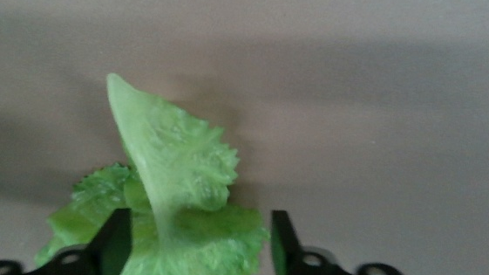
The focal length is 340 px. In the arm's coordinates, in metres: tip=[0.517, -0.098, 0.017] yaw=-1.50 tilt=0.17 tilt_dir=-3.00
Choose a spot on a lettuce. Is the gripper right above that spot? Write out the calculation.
Lettuce: at (175, 223)
Spot straight below the gripper: (203, 225)
Offset right in the picture ≈ -0.011 m
Offset up in the picture ≈ 0.008 m
Picture right, in the arm's axes = (cos(yaw), sin(yaw)) = (cos(-1.50), sin(-1.50)) = (0.071, -0.997)
Picture up, in the arm's axes = (-sin(yaw), cos(yaw)) = (0.997, 0.071)
Move = offset right × picture right + offset up × picture up = -0.011 × (0.071, -0.997) + 0.008 × (0.997, 0.071) = (0.007, 0.012) m
Goal = tip + move = (0.517, -0.098) + (0.007, 0.012) = (0.524, -0.086) m
Length of the move = √(0.007² + 0.012²) = 0.014 m
Lined up (within 0.02 m)? 0.014 < 0.02, so yes
